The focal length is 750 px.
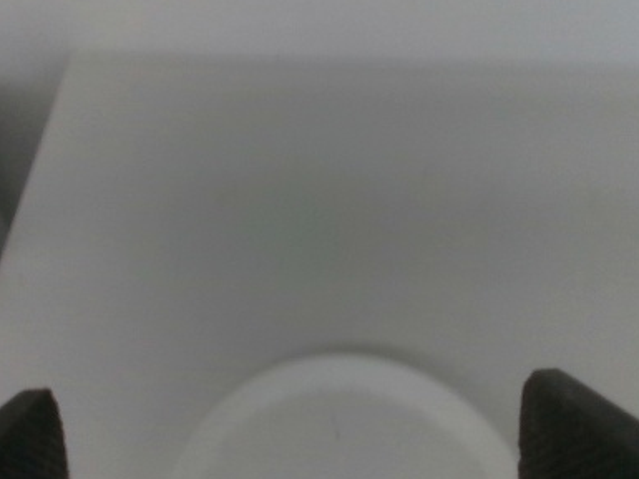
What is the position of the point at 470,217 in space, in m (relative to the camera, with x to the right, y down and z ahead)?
(0.102, -0.015, 0.518)

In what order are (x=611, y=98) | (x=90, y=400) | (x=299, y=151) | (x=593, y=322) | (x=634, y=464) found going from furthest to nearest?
(x=611, y=98) > (x=299, y=151) > (x=593, y=322) > (x=90, y=400) > (x=634, y=464)

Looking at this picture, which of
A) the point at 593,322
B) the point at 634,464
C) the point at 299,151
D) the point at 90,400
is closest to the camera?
the point at 634,464

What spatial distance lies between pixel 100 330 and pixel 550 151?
0.34m

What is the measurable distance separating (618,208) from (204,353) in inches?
11.63

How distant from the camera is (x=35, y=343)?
453 mm

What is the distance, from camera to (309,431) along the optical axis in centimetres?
41.9

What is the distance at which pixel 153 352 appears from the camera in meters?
0.45

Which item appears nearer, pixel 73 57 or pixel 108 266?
pixel 108 266

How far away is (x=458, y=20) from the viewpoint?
1.900 feet

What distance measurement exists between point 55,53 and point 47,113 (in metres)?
0.07

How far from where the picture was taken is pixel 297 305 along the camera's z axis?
0.47 metres

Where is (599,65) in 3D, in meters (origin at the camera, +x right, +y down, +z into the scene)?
(0.220, -0.137, 0.610)

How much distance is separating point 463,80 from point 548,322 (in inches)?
8.88

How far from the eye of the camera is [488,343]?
459 millimetres

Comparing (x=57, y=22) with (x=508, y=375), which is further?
(x=57, y=22)

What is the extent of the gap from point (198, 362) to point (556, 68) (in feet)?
1.22

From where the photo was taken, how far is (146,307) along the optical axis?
0.47 metres

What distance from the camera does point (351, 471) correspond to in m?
0.41

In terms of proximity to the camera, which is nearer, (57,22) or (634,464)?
(634,464)

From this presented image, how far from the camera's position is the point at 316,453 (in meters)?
0.41

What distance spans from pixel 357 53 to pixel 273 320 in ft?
0.81

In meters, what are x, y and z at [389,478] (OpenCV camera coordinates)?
(0.037, 0.127, 0.405)
